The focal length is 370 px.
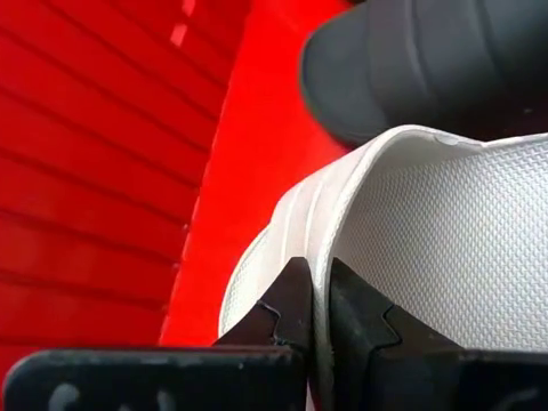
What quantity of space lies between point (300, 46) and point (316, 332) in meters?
0.271

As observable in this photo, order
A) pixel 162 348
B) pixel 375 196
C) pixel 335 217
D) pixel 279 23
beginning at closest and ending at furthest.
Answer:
pixel 162 348, pixel 335 217, pixel 375 196, pixel 279 23

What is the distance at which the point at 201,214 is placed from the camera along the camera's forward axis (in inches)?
11.55

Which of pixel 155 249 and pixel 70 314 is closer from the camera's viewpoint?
pixel 70 314

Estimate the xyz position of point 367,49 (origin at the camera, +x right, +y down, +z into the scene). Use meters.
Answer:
(0.045, -0.076, 0.178)

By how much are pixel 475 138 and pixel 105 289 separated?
230 millimetres

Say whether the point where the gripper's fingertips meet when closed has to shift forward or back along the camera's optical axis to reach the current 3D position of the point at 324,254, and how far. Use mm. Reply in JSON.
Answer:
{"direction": "back", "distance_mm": 19}

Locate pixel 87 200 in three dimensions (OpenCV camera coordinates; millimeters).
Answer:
(-119, -3, 236)

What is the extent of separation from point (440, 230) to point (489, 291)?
26 millimetres

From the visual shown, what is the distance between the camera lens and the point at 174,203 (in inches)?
11.18

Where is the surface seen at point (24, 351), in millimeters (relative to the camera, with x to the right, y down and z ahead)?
(-138, 81, 204)

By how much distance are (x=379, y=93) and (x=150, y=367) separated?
0.168 meters

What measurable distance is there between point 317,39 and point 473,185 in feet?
0.463

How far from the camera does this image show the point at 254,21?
0.359m

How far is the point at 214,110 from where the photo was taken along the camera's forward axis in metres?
0.324

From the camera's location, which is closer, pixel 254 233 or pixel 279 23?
pixel 254 233

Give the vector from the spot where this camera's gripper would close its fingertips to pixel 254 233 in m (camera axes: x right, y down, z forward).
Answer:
(-0.026, -0.001, 0.147)

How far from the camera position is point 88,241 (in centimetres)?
23.4

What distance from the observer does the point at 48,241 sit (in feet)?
0.714

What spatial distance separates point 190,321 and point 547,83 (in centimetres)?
23.6

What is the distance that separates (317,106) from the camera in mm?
219

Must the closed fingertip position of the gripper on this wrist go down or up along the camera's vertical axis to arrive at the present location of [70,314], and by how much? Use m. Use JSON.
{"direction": "down", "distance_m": 0.046}

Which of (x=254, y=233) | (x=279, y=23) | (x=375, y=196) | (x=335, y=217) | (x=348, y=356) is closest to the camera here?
(x=348, y=356)

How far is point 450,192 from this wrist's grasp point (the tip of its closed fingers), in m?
0.061

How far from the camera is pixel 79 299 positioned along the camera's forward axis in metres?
0.227

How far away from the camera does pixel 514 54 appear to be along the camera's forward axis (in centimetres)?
13.1

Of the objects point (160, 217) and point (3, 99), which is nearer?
point (3, 99)
